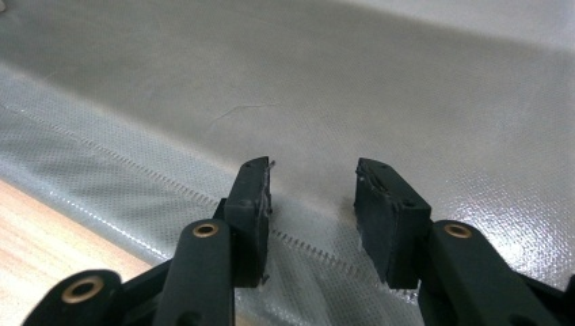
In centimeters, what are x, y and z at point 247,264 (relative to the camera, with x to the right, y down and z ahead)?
(-0.9, 2.4, 7.1)

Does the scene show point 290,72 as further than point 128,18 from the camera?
No

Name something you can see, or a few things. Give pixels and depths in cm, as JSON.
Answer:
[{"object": "silver sheet", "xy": [339, 82], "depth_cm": 15.3}]

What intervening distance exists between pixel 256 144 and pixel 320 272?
0.200ft

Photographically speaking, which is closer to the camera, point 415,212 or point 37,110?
point 415,212

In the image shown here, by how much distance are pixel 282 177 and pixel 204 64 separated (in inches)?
3.78

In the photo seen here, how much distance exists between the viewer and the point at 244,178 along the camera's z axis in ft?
0.270

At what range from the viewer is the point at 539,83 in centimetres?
14.9

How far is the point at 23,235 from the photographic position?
112mm

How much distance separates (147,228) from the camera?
0.111 meters

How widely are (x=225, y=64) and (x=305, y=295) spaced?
0.129 m

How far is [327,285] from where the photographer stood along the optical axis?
0.082m

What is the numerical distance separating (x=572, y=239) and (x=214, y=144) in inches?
5.60

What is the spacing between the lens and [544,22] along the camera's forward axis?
0.176 meters

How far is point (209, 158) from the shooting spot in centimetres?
12.8

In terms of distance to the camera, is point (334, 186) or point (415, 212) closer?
point (415, 212)

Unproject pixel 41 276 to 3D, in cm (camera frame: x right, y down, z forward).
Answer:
(-8.7, 4.0, 10.4)

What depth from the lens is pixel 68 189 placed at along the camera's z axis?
12.2cm
